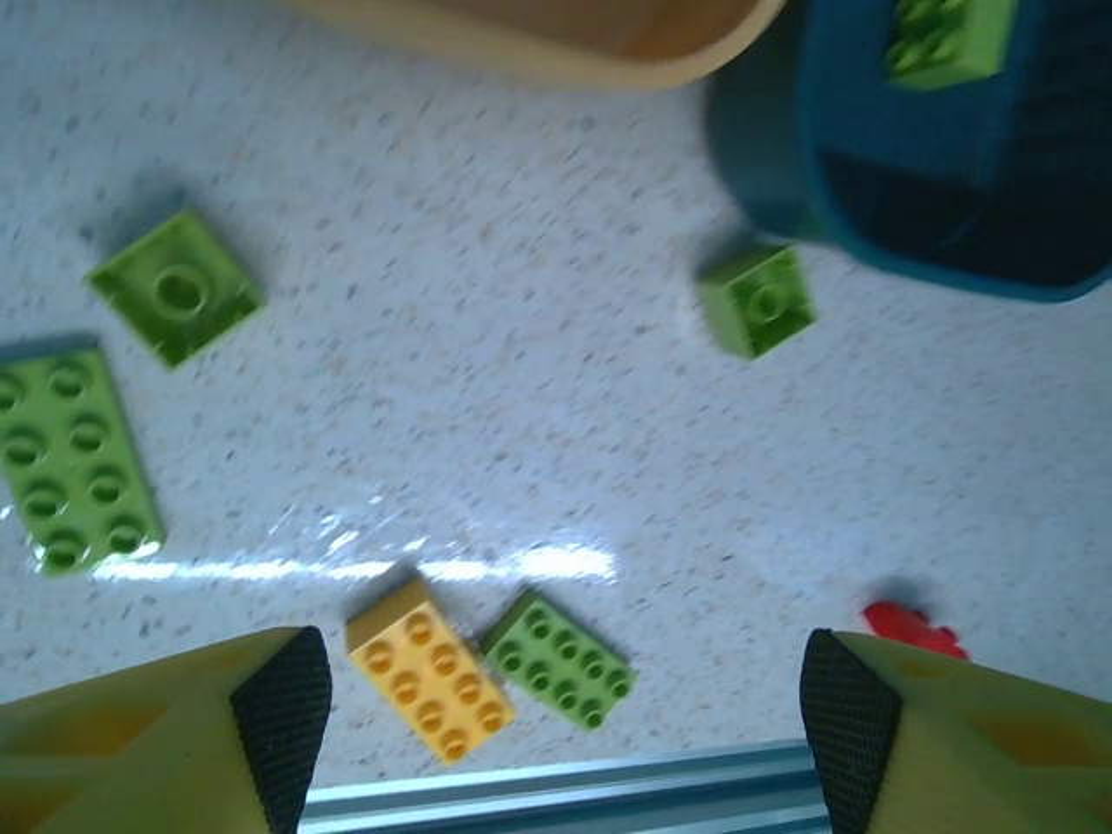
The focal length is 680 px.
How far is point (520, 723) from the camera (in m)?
0.278
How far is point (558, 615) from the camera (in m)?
0.261
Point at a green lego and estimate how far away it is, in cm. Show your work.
Position in the image: (534, 643)
Edge pixels: (533, 694), (584, 629)
Size in the image = √((584 - 533)² + (694 - 629)²) = 83 px
Real size ≈ 3.1 cm
Distance from the camera = focal length · real size / size in the image = 680 · 3.1 / 83 = 25.4 cm
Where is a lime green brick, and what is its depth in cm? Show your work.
Position in the image: (758, 304)
Edge pixels: (710, 326), (804, 279)
Size in the image = √((804 - 710)² + (326 - 279)²) = 105 px
Real size ≈ 3.7 cm
Distance from the camera = focal length · real size / size in the image = 680 · 3.7 / 105 = 24.0 cm
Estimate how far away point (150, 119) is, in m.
0.186
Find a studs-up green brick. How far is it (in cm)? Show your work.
Position in the image: (72, 461)
Edge pixels: (34, 359), (104, 558)
Size in the image = √((104 - 34)² + (558 - 359)²) = 211 px
Real size ≈ 6.0 cm
Distance from the camera = focal length · real size / size in the image = 680 · 6.0 / 211 = 19.3 cm
